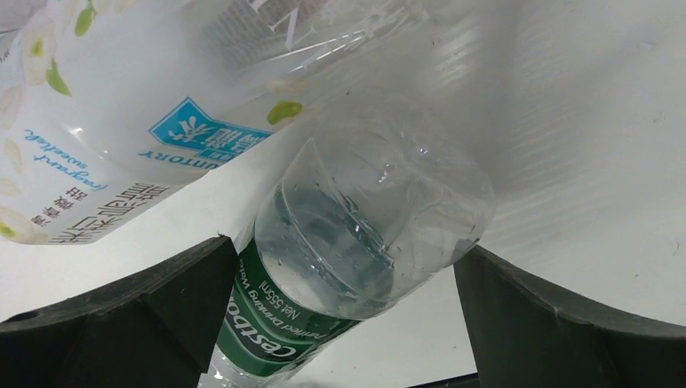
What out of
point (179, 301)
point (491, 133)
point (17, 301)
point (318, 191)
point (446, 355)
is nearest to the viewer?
point (179, 301)

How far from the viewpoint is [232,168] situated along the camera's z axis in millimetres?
179

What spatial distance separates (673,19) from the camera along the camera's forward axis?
118 mm

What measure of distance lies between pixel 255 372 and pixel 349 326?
0.153ft

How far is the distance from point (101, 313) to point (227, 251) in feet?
0.216

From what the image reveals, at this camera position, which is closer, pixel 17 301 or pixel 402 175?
pixel 402 175

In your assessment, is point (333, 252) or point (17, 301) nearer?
point (333, 252)

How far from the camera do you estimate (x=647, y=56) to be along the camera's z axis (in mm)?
125

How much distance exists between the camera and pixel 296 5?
0.079 metres

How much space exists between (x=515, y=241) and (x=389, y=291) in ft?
0.272

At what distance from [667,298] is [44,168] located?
263 millimetres

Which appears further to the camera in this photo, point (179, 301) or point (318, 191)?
point (318, 191)

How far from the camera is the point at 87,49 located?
91 mm

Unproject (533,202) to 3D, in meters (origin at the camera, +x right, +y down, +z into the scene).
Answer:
(0.083, 0.004, 0.164)

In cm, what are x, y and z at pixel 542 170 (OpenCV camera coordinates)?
(8.2, -0.9, 15.5)

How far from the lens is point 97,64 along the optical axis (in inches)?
3.59

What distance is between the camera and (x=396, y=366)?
0.249 m

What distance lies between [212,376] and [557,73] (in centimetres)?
18.3

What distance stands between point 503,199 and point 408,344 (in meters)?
0.118

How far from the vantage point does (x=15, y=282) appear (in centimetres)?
26.0

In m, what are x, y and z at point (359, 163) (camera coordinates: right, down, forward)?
(0.005, -0.009, 0.122)

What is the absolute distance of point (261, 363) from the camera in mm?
153

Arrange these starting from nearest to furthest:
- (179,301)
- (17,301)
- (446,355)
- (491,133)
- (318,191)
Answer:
(179,301) → (318,191) → (491,133) → (446,355) → (17,301)
